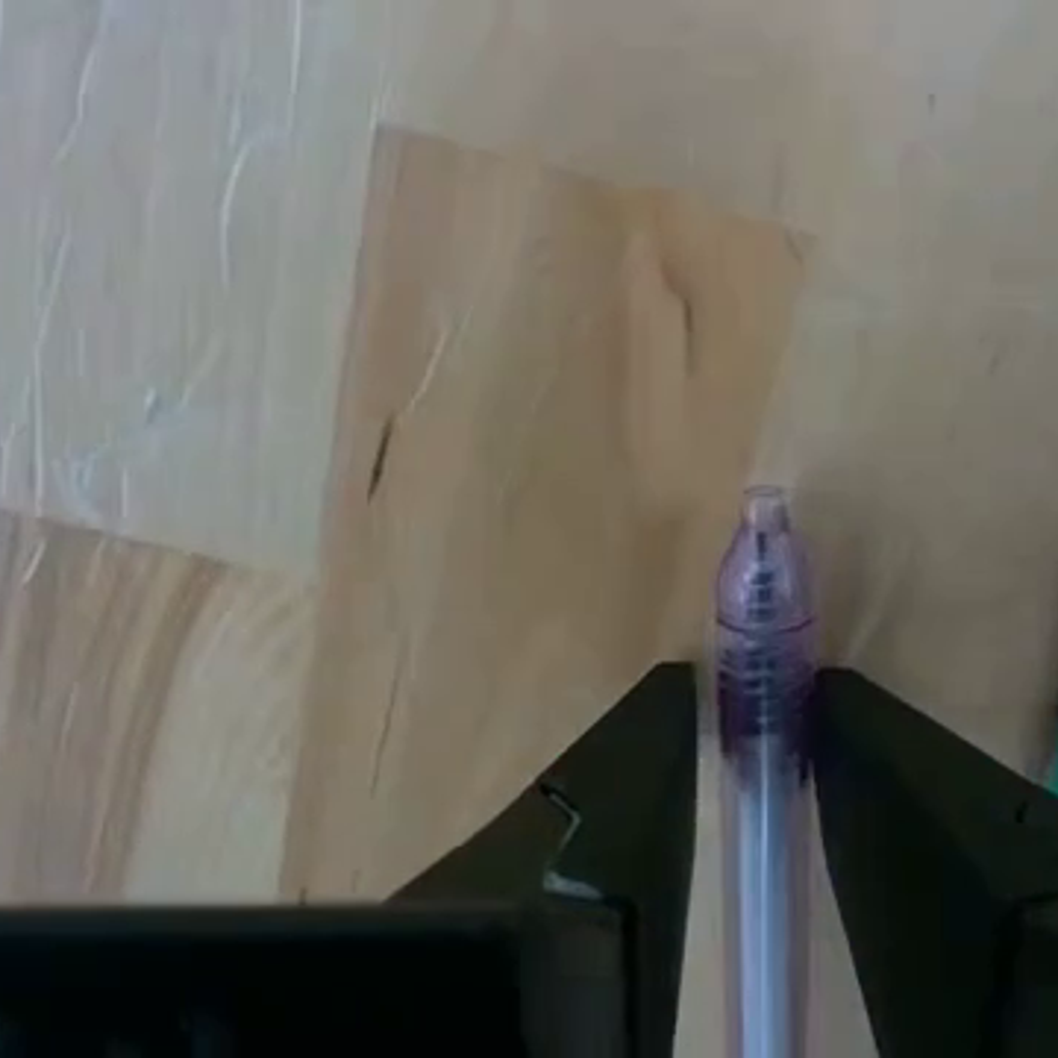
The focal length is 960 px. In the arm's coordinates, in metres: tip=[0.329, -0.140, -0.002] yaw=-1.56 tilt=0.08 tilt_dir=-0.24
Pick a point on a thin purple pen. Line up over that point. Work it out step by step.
Thin purple pen: pixel (762, 592)
Spot straight below the gripper: (757, 704)
Offset right in the picture ≈ 0.000 m
Offset up in the picture ≈ 0.015 m
Picture right, in the arm's axes = (cos(yaw), sin(yaw)) = (cos(-1.56), sin(-1.56)) = (0.011, -1.000)
Picture up, in the arm's axes = (-sin(yaw), cos(yaw)) = (1.000, 0.011)
Move = offset right × picture right + offset up × picture up = 0.000 × (0.011, -1.000) + 0.015 × (1.000, 0.011) = (0.015, 0.000) m
New position = tip + move = (0.329, -0.140) + (0.015, 0.000) = (0.344, -0.140) m
Distance to move = √(0.015² + 0.000²) = 0.015 m
Lined up before the move (within 0.02 m)? 0.015 < 0.02, so yes
